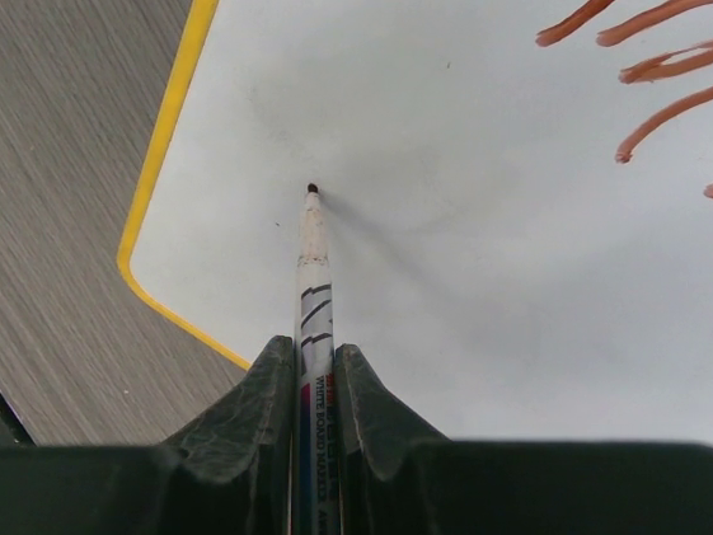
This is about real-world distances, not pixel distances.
Question: How far from pixel x=484, y=174 is pixel x=158, y=341?
Answer: 21 cm

Question: Out of pixel x=484, y=174 and pixel x=685, y=118, which is closer in?
Answer: Pixel x=685, y=118

Question: Measured from the camera, is pixel x=709, y=51 farther than pixel x=244, y=168? Reply YES or NO.
Answer: NO

